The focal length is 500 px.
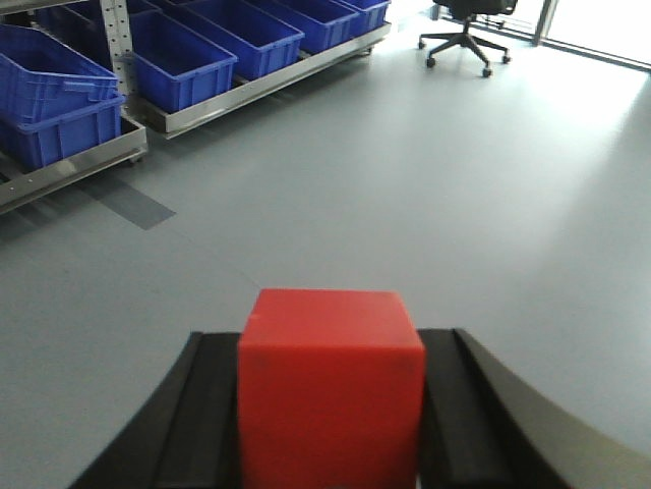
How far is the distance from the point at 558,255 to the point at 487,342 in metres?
0.565

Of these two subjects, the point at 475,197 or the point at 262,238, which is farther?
the point at 475,197

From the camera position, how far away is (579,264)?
1762 mm

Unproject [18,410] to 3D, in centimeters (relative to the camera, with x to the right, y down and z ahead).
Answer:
(-71.0, 42.6, 116.6)

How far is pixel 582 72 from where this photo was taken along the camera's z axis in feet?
11.132

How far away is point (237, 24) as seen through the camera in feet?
8.289

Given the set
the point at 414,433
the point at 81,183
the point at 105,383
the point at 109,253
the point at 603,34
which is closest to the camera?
the point at 414,433

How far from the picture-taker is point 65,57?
170.6 centimetres

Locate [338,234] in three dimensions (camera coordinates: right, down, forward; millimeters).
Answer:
(45, 30, 1778)

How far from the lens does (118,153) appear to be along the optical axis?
1767 millimetres

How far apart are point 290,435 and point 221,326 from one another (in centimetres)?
135.0

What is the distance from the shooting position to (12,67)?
137.7cm

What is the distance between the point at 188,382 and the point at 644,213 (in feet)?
7.770

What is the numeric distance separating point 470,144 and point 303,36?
0.944 metres

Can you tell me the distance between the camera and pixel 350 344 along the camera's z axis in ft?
0.317

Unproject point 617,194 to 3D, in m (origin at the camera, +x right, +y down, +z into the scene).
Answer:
(1.249, -0.137, 2.161)

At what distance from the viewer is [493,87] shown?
3064 millimetres

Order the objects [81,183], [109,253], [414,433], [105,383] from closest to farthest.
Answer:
[414,433], [105,383], [109,253], [81,183]

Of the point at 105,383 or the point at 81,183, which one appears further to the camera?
the point at 81,183

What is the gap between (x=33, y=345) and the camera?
51.54 inches

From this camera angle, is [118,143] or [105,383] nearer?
[105,383]

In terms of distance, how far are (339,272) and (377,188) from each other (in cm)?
54.5

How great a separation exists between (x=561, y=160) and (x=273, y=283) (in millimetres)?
1587
